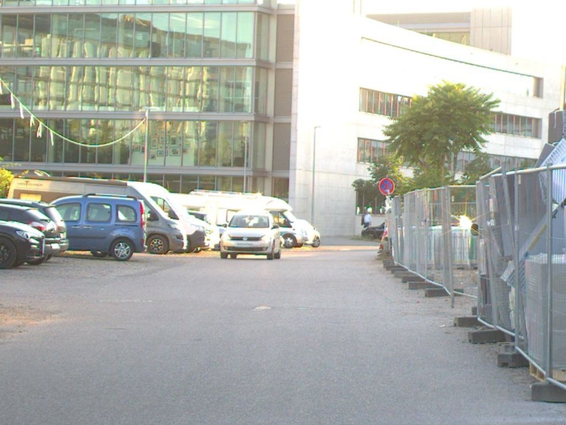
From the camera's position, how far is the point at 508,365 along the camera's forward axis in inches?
872

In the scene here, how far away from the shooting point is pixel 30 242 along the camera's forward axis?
148 feet

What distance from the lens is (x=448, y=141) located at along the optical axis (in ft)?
231

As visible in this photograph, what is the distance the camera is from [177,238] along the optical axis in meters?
70.2

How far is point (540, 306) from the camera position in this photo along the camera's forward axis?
19557 mm
